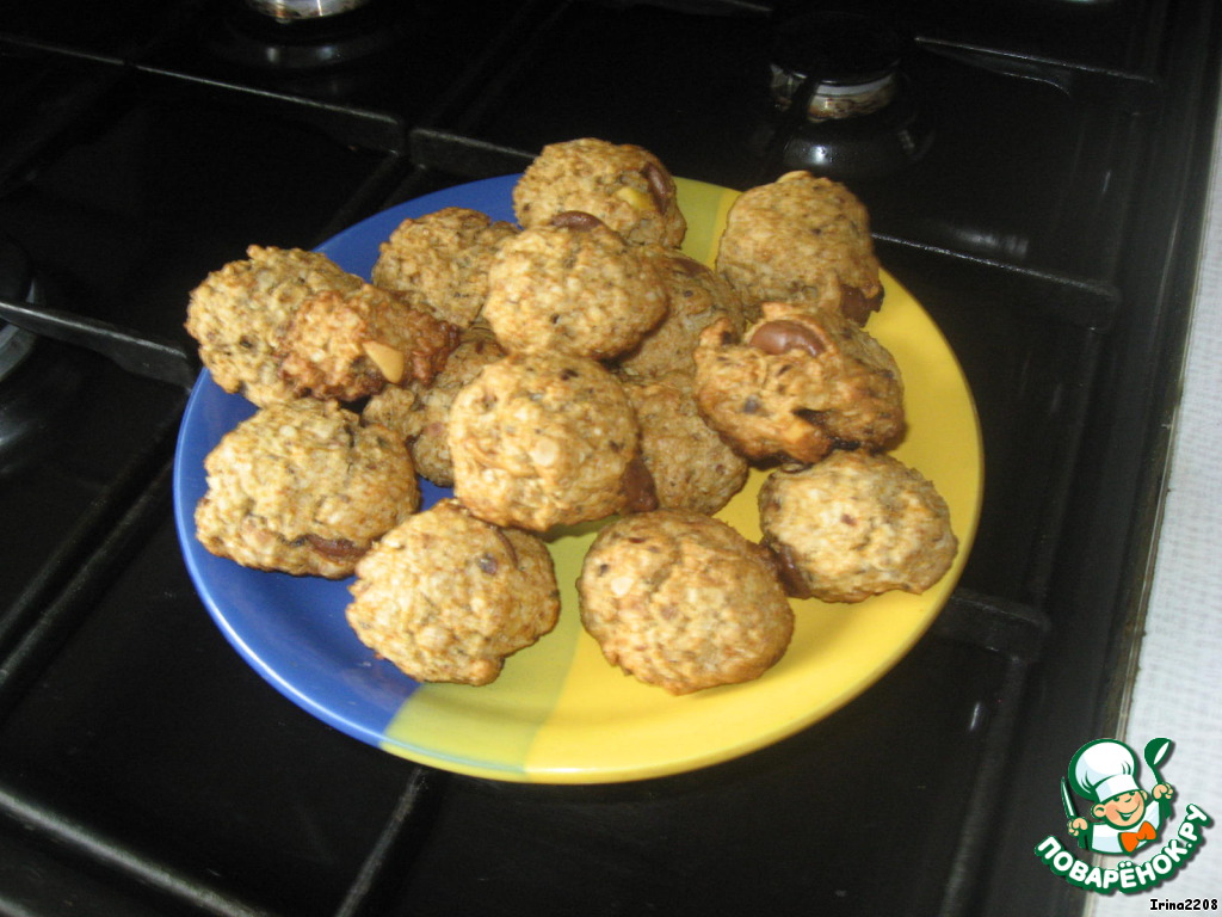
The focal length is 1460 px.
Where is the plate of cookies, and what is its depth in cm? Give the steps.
Pixel: (576, 468)
Edge pixels: (173, 487), (980, 450)
Size in pixels = sqrt((980 - 173)**2 + (487 - 450)**2) = 808 px
Actual size ~ 22.9 cm
Distance from the camera = focal length * actual size / size in pixels = 1460 * 22.9 / 808 = 41.4 cm
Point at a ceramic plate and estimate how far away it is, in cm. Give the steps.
Pixel: (565, 664)
Edge pixels: (229, 640), (974, 529)
Size in pixels = sqrt((974 - 229)**2 + (640 - 529)**2) = 753 px
Actual size ~ 20.4 cm
Distance from the camera = focal length * actual size / size in pixels = 1460 * 20.4 / 753 = 39.6 cm
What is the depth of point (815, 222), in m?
0.453
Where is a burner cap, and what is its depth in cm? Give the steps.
Pixel: (835, 63)
Edge pixels: (771, 66), (902, 57)
Size in pixels = sqrt((902 - 771)**2 + (66 - 57)**2) = 131 px
Actual size ~ 4.9 cm
Distance from the camera = focal length * actual size / size in pixels = 1460 * 4.9 / 131 = 54.6 cm
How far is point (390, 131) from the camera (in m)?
0.530
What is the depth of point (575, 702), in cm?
39.6
